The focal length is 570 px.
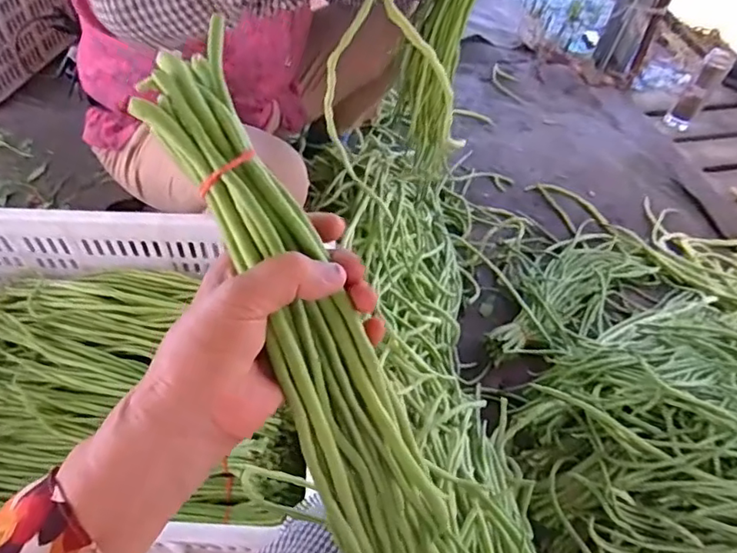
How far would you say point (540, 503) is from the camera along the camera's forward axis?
0.789 meters

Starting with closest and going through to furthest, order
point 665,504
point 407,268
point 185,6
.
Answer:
point 185,6 → point 665,504 → point 407,268

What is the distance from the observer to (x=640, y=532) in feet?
2.524

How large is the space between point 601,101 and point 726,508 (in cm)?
122.8

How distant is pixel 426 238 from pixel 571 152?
0.562 m

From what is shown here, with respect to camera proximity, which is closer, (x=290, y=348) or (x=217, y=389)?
(x=217, y=389)

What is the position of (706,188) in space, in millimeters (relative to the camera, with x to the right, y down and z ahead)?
(777, -191, 1452)

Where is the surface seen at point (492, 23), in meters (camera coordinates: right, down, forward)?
(0.356, -0.741, 1.847)

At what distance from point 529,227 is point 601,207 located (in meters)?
0.201

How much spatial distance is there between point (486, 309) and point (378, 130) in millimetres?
569

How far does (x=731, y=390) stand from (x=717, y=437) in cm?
8.6

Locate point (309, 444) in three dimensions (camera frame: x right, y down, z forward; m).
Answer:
(-0.031, 0.088, 0.284)

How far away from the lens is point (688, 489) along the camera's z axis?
744 millimetres

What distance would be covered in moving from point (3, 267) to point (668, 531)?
0.994m

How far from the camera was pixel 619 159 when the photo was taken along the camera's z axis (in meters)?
1.461

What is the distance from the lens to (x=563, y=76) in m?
1.750

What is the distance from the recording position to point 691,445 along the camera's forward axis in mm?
763

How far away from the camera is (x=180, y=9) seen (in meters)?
0.569

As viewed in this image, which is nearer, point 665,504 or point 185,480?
point 185,480

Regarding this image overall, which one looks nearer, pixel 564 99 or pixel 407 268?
pixel 407 268

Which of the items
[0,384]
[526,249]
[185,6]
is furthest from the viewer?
[526,249]

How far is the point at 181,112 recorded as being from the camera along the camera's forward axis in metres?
0.270

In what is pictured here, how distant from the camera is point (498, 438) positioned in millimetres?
840
